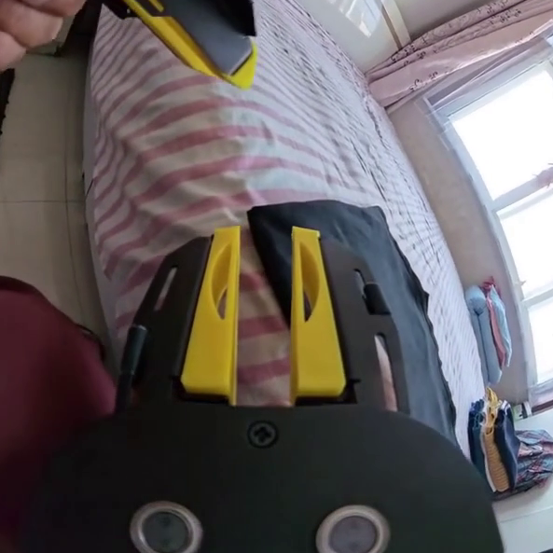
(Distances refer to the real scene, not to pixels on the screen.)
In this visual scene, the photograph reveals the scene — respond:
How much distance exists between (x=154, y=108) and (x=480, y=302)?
2730 mm

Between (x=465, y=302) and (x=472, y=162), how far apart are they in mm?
1699

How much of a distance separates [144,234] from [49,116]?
1.143 metres

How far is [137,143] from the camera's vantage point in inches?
12.85

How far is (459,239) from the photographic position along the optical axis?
2.547 m

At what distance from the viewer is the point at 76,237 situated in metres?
0.824

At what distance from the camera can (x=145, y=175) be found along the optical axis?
1.076ft

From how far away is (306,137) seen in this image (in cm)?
50.0

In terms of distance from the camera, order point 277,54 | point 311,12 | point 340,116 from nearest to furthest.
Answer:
point 277,54
point 340,116
point 311,12

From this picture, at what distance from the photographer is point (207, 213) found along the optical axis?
0.300 meters

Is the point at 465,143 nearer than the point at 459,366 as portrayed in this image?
No

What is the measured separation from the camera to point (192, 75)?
31.0 centimetres

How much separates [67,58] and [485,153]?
406.3cm

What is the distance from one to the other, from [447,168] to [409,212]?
6.386 feet

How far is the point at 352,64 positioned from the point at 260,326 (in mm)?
2817

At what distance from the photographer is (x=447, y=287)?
140.2 cm

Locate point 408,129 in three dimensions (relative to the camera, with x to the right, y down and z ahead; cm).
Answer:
(161.2, -167.3, 256.0)

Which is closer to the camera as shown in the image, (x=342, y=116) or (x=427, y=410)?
(x=427, y=410)

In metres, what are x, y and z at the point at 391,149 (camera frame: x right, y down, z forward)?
(0.856, -0.892, 1.661)

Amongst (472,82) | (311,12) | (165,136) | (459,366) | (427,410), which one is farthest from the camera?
(472,82)

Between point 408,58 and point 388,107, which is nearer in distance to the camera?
point 408,58

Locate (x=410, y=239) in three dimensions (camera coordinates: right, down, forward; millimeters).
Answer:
(564, -140, 1012)

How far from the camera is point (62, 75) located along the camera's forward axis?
2.611 ft
